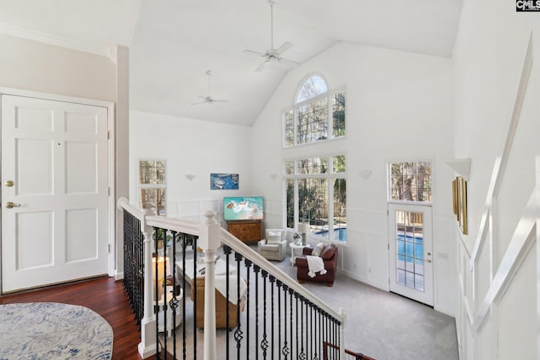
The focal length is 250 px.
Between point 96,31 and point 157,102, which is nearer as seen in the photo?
point 96,31

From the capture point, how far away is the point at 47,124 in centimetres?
267

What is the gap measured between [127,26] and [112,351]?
2.94 m

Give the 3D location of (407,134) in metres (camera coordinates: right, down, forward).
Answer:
(2.59, -0.87, 4.80)

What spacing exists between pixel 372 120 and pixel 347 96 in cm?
94

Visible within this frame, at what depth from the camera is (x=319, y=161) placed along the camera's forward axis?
6.82 metres

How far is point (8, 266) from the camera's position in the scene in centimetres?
250

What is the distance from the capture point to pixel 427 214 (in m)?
4.54

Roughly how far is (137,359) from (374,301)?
14.1 feet

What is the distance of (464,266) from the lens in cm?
266

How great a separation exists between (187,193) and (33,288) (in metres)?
5.45

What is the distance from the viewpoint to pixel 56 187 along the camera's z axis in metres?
2.70

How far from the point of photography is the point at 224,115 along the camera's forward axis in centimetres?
852

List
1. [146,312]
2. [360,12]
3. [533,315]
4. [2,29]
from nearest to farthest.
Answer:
[533,315], [146,312], [2,29], [360,12]

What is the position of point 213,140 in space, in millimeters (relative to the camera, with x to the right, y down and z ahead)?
(-1915, -1357, 8627)

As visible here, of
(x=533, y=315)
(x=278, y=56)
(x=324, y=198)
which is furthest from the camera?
(x=324, y=198)

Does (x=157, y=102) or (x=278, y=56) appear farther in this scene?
(x=157, y=102)

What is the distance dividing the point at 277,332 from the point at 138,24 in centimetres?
636

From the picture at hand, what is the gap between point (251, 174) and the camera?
31.0 ft

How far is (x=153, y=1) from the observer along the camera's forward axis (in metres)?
4.70

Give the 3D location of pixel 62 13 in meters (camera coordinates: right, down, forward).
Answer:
(-1.92, -1.55, 2.36)

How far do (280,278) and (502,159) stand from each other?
1314mm

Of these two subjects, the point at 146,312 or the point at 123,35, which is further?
the point at 123,35
